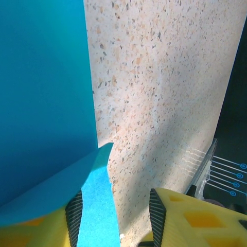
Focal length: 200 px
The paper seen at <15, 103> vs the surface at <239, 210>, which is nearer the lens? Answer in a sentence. In this photo, of the paper seen at <15, 103> and the surface at <239, 210>, the one closer to the camera is the paper seen at <15, 103>.
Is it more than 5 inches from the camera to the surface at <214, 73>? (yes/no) yes
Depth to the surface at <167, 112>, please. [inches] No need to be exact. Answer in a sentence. The camera is separated from the surface at <167, 112> by 7 inches.
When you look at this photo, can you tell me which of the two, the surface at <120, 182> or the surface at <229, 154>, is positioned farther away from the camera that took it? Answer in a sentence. Between the surface at <120, 182> and the surface at <229, 154>, the more distant from the lens is the surface at <229, 154>.
